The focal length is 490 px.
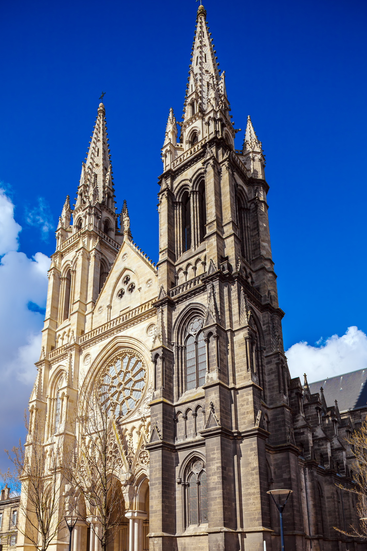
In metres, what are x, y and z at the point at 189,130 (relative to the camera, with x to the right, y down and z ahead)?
(0.41, -10.20, 34.65)

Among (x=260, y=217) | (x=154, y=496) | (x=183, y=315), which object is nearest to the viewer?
(x=154, y=496)

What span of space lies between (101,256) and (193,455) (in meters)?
20.5

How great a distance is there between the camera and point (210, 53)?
38.9 meters

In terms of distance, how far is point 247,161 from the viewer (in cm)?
3554

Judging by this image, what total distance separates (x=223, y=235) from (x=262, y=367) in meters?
7.43

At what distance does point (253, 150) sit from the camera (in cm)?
3587

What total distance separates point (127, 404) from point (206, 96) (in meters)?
22.6

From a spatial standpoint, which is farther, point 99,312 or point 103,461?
point 99,312

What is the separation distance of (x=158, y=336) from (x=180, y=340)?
1.17m

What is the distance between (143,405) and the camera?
27182mm

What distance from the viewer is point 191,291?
2606 cm

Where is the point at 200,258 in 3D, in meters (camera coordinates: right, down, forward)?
(0.92, -0.93, 27.38)

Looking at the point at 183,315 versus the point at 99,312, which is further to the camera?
the point at 99,312

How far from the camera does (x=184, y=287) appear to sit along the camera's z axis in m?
27.0

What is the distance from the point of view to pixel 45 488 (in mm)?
29156

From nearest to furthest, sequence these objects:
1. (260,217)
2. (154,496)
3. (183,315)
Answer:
(154,496), (183,315), (260,217)

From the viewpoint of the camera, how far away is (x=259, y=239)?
31.4m

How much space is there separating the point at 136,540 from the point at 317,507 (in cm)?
1102

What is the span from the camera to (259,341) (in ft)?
88.7

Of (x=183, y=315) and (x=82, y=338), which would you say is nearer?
(x=183, y=315)

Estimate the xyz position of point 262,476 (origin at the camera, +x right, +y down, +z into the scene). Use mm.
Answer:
(3273, 8373, 20640)

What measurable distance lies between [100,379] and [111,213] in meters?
16.8
